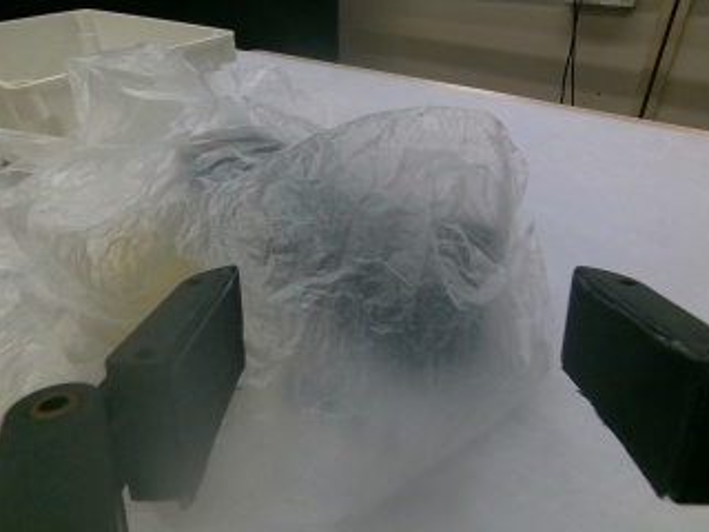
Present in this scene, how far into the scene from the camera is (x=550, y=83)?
1.434 meters

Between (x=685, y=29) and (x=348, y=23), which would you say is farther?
(x=348, y=23)

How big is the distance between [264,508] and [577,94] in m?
1.542

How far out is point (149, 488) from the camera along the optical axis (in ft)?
0.230

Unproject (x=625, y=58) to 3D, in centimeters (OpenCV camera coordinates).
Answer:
(74.5, -56.9, 130.2)

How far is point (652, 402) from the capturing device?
0.237ft

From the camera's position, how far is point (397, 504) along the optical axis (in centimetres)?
17.0

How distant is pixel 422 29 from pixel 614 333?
166.6 centimetres

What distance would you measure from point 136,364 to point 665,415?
7.6cm

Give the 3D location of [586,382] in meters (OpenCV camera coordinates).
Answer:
(0.043, 0.022, 0.088)

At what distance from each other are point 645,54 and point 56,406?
62.02 inches

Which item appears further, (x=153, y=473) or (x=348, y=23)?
(x=348, y=23)

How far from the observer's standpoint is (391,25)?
1590 millimetres

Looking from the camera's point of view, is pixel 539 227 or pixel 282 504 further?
pixel 539 227

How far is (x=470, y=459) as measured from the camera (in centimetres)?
18.2

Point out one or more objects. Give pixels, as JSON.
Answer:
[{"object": "bag", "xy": [368, 242]}]

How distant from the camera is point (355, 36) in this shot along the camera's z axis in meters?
1.673

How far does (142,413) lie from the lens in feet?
0.223
